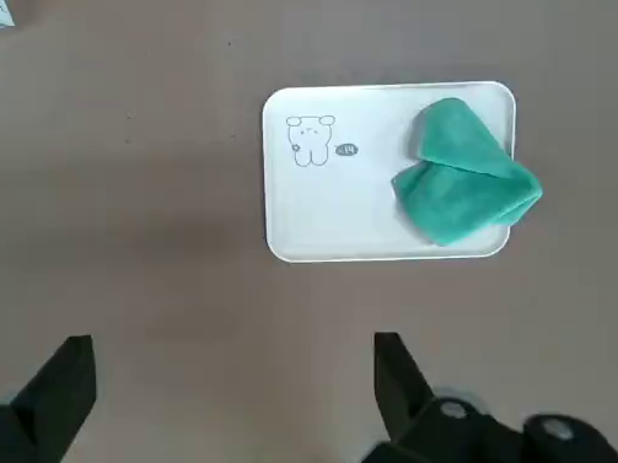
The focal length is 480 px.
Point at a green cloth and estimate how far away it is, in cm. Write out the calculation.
Location: (467, 173)
Endpoints: (411, 221), (497, 140)
Span in pixels = sqrt((497 - 411)^2 + (221 - 140)^2) = 118 px
Real span ≈ 13.7 cm
Depth = focal length * real span / span in pixels = 480 * 13.7 / 118 = 55.7 cm
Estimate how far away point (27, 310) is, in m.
0.633
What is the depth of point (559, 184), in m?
0.590
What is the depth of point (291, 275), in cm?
61.7
